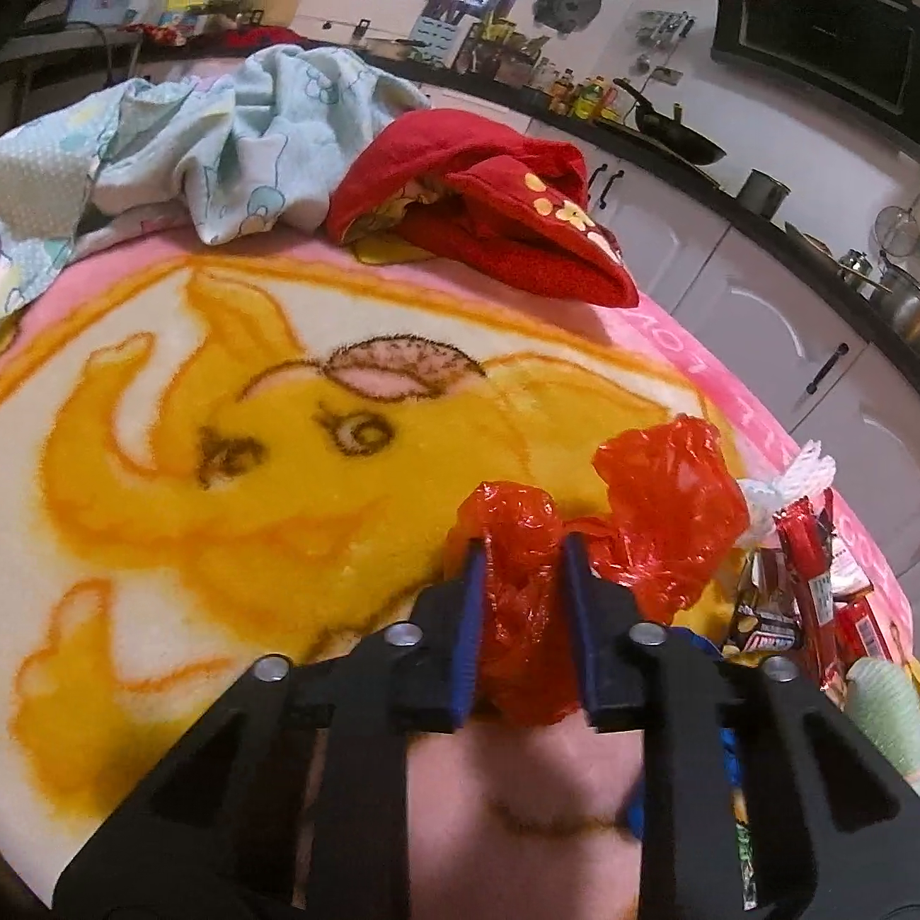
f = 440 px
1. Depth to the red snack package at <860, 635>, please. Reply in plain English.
18.2 cm.
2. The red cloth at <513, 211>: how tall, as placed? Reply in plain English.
It's 10.4 cm tall.
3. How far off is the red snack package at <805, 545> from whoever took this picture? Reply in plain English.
Maybe 16.7 cm.
